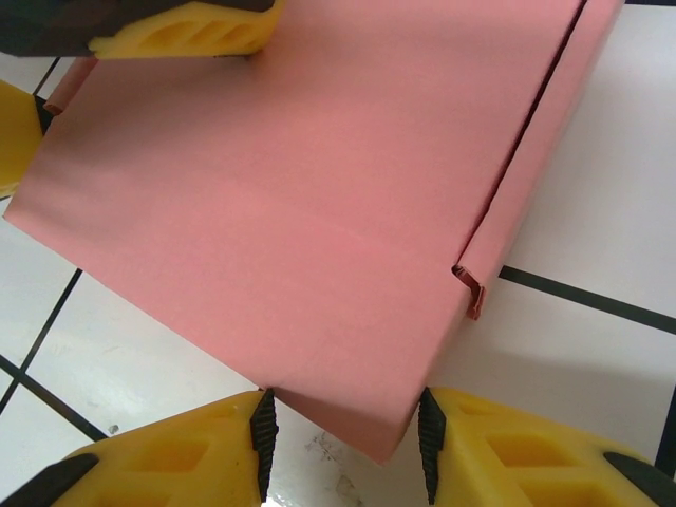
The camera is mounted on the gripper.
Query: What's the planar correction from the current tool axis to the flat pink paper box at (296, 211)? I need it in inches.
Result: Go 0.5 inches to the left and 1.4 inches up.
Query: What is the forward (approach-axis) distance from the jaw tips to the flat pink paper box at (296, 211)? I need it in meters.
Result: Approximately 0.029 meters.
